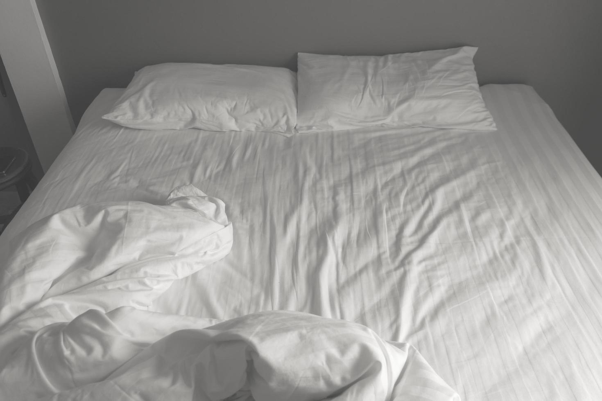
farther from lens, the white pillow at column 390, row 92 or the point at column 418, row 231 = The white pillow at column 390, row 92
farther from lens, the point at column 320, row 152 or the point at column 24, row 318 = The point at column 320, row 152
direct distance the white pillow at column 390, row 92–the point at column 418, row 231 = 2ft
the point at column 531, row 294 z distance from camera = 8ft
